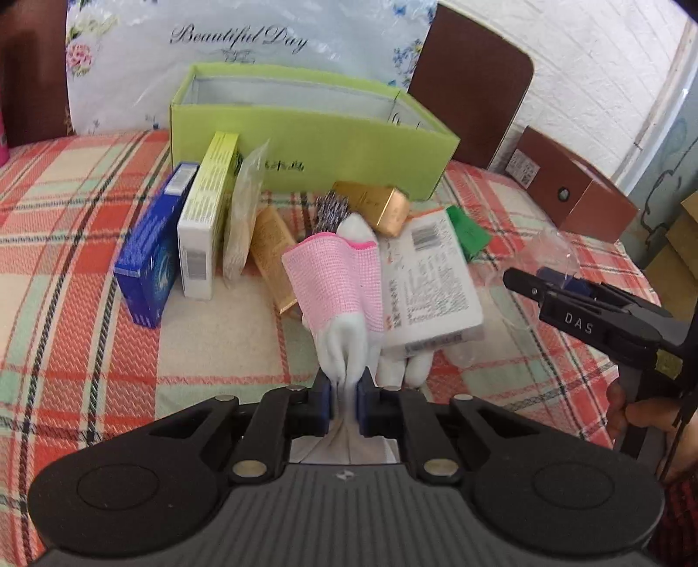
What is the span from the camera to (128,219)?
0.229 m

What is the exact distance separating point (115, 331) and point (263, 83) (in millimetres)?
332

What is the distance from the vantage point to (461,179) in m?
0.435

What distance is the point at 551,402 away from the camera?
0.230 meters

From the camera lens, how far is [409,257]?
0.232 meters

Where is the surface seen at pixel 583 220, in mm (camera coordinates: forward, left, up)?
(447, -423, 131)

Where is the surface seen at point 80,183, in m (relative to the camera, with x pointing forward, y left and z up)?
(0.237, 0.274, 0.115)

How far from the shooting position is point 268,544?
3.9 cm

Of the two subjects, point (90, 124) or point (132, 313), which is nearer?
point (132, 313)

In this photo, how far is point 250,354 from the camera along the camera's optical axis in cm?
19.1

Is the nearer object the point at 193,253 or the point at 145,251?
the point at 145,251

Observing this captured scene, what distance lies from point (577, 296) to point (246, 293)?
22.8 cm

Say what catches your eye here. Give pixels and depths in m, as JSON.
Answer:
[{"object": "gold box", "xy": [374, 202], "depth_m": 0.241}, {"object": "green box", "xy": [315, 145], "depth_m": 0.274}, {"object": "glove", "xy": [338, 296], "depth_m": 0.138}, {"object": "white pack", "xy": [432, 283], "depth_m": 0.210}]

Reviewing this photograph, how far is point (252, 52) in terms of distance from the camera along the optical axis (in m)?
0.310

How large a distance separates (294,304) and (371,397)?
107 millimetres

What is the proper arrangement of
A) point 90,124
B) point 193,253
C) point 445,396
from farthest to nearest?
point 90,124 > point 445,396 > point 193,253

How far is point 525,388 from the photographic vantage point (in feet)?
0.765

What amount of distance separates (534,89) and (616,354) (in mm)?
538
